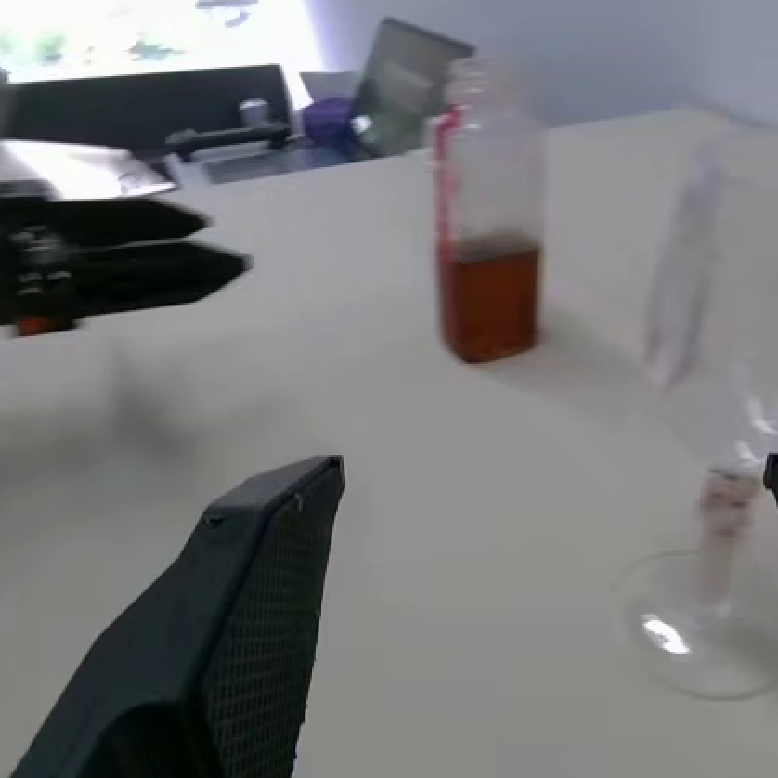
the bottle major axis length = 15.7 centimetres.
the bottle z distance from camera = 36.6 centimetres.
